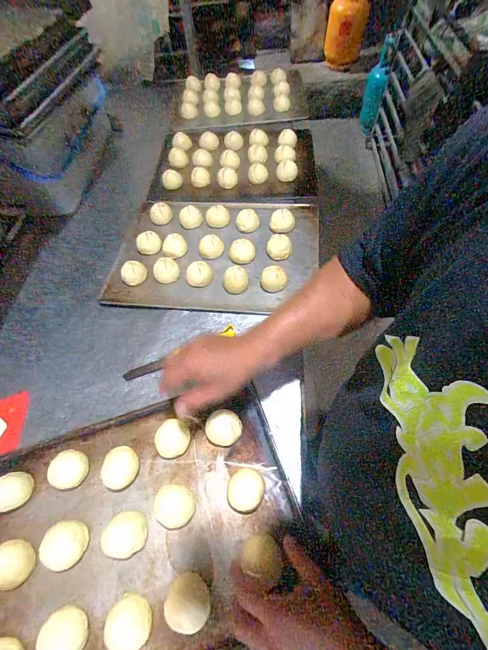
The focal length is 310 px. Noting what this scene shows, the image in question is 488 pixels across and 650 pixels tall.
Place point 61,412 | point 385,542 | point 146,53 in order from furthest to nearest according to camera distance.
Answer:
point 146,53, point 61,412, point 385,542

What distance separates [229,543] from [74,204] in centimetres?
84.2

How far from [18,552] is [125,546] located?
14.4 cm

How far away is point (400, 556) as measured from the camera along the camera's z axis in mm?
347

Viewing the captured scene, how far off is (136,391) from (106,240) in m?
0.405

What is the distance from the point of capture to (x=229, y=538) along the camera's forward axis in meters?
0.424

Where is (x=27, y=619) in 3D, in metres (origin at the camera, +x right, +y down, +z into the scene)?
(-0.271, 0.368, 0.392)

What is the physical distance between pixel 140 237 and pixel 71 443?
442 millimetres

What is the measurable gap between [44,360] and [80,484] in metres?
0.260

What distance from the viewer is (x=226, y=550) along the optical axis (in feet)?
1.364

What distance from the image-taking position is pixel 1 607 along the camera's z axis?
1.309 feet

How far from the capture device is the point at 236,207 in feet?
2.598

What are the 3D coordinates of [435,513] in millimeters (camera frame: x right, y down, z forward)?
(136, 134, 223)

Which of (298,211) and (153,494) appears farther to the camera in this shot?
(298,211)

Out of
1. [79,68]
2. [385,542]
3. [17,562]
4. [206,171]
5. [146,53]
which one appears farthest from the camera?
[146,53]

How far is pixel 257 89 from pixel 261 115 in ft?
0.267

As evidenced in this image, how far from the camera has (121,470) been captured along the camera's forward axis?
45.8 cm

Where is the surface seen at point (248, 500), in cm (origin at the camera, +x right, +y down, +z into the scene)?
(0.6, 24.0, 42.8)

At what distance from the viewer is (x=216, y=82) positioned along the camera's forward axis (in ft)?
3.804

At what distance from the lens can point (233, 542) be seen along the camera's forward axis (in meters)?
0.421

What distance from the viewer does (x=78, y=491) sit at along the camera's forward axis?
0.471m

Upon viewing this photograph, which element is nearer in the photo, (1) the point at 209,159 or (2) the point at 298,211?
(2) the point at 298,211
